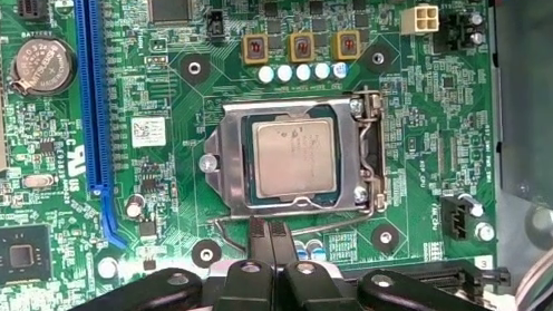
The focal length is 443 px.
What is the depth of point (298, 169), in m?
0.18
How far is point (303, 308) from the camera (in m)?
0.09
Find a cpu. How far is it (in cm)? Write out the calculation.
Location: (293, 158)
Edges: (254, 159), (334, 155)
Size in pixels = √((334 - 254)² + (159 - 155)²) = 80 px
Physical size ≈ 3.2 cm
Distance = focal length · physical size / size in pixels = 443 · 3.2 / 80 = 17.7 cm
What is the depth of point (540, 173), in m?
0.17
